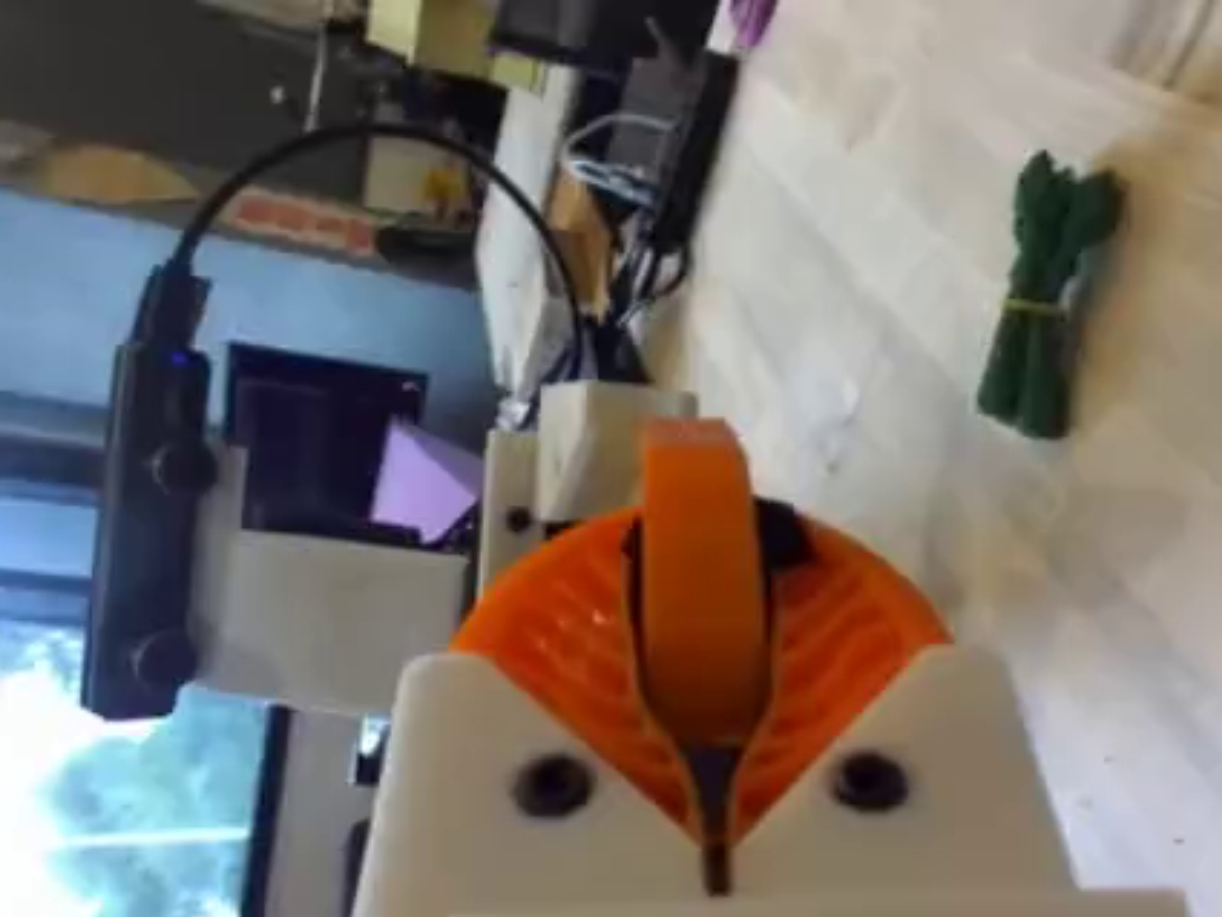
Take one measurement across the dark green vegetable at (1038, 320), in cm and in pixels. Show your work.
Actual size ≈ 9.4 cm
Edges: (1012, 427), (1075, 173)
Apparent size = √((1075 - 1012)² + (427 - 173)²) = 262 px
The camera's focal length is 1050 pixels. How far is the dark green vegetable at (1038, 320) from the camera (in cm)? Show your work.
Depth = focal length × actual size / apparent size = 1050 × 9.4 / 262 = 37.7 cm
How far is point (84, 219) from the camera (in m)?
3.037
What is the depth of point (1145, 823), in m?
0.322
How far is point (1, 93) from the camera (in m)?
3.285
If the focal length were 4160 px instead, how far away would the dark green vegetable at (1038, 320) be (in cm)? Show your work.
Depth = focal length × actual size / apparent size = 4160 × 9.4 / 262 = 149.3 cm
